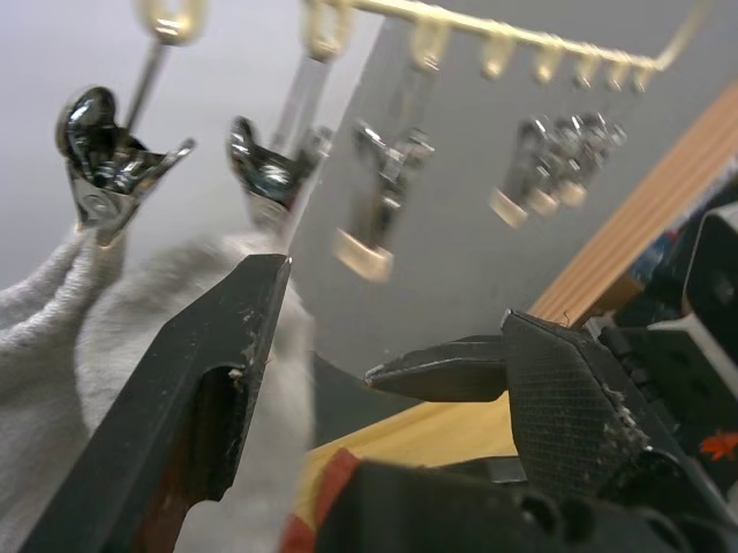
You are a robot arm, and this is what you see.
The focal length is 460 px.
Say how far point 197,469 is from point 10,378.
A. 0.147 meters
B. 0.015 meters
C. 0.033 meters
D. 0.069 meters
D

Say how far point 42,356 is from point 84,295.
0.017 meters.

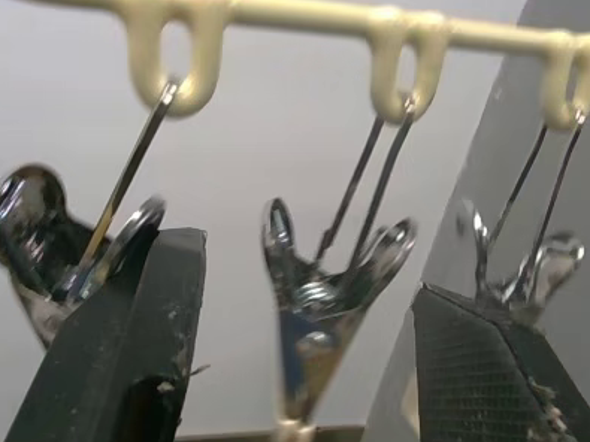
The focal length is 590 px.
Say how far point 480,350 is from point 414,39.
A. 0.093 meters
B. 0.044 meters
A

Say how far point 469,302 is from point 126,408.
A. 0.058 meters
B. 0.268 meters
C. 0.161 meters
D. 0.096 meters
A

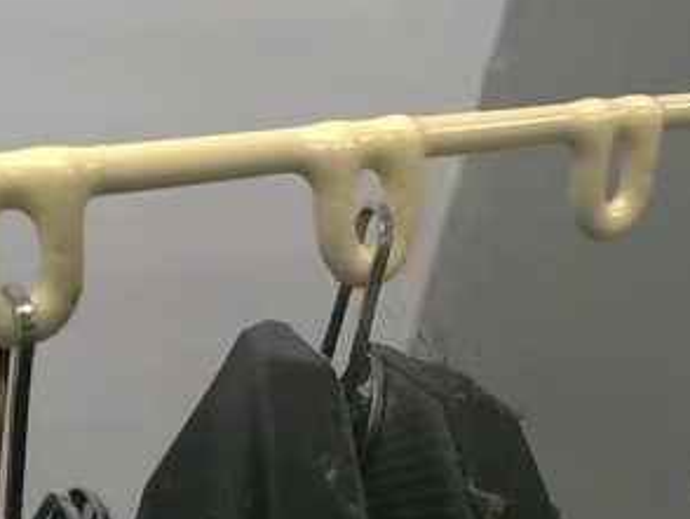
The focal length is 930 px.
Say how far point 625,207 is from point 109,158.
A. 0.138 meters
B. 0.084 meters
B

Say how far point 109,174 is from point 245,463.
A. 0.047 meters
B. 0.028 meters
A

